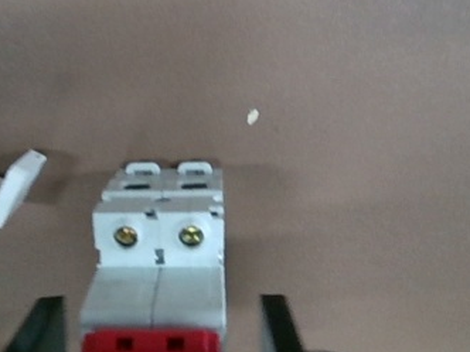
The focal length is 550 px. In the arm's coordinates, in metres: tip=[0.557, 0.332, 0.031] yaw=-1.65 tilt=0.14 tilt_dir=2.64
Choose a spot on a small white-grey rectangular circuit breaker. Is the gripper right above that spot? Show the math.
Small white-grey rectangular circuit breaker: pixel (157, 315)
Spot straight below the gripper: (161, 320)
Offset right in the image ≈ 0.003 m
Offset up in the image ≈ 0.016 m
Image right, in the arm's axes = (cos(yaw), sin(yaw)) = (cos(-1.65), sin(-1.65)) = (-0.079, -0.997)
Image up, in the arm's axes = (-sin(yaw), cos(yaw)) = (0.997, -0.079)
Move = offset right × image right + offset up × image up = 0.003 × (-0.079, -0.997) + 0.016 × (0.997, -0.079) = (0.016, -0.004) m
New position = tip + move = (0.557, 0.332) + (0.016, -0.004) = (0.573, 0.328) m
Distance to move = √(0.016² + (-0.004)²) = 0.016 m
Lined up (within 0.02 m)? 0.016 < 0.02, so yes
